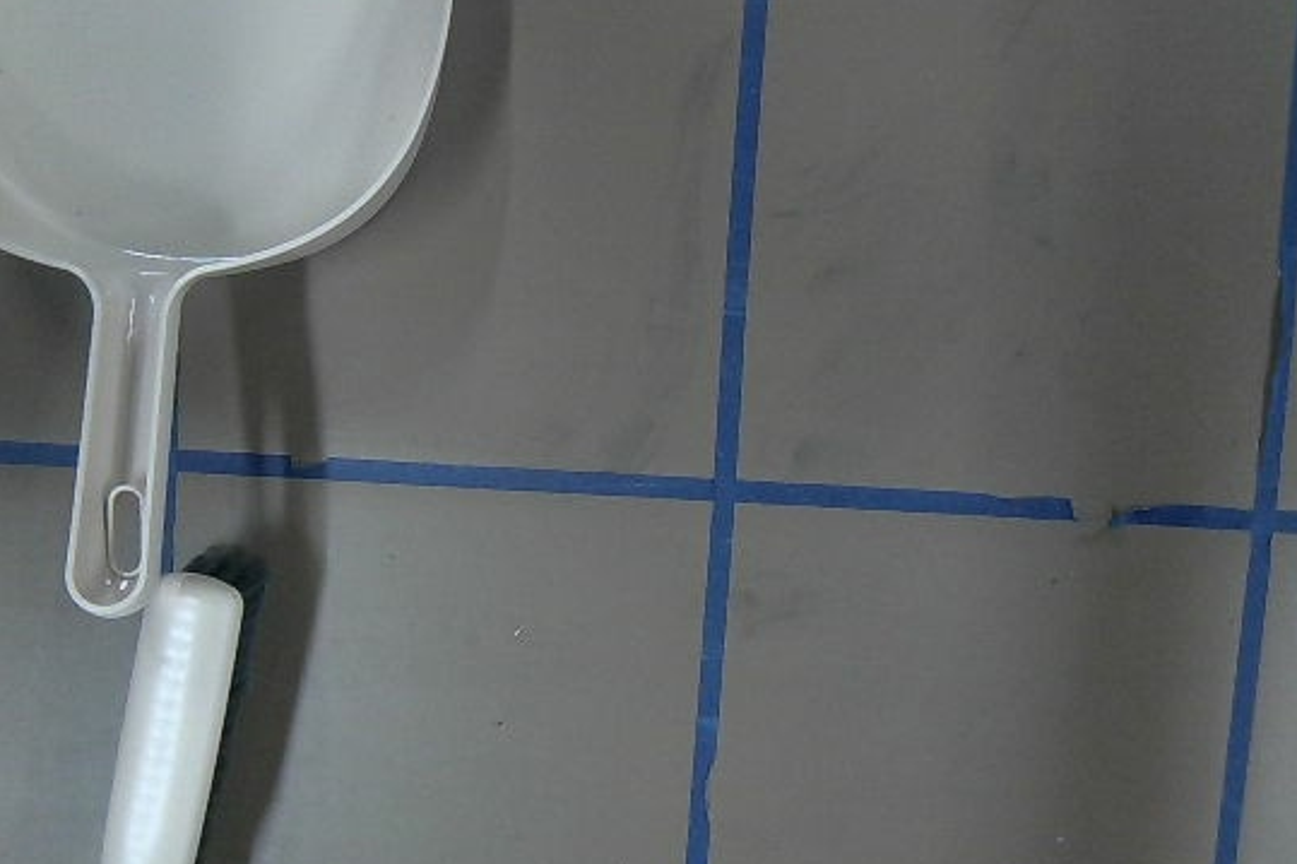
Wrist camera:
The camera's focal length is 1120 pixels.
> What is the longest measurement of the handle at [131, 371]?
approx. 12.8 centimeters
